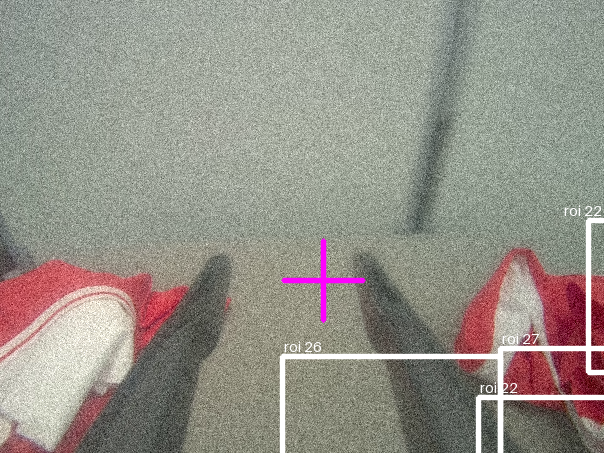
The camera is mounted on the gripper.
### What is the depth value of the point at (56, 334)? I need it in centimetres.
20.7

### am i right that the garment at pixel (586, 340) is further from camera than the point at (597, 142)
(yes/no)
No.

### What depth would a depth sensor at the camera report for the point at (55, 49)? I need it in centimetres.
54.8

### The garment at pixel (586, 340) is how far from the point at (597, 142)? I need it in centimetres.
78.9

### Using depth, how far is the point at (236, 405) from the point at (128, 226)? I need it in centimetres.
61.5

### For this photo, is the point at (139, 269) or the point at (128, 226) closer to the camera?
point at (139, 269)

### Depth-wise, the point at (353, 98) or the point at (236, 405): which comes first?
point at (236, 405)

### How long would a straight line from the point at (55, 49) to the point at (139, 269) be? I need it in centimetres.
47.4

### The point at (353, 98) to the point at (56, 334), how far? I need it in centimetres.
62.7

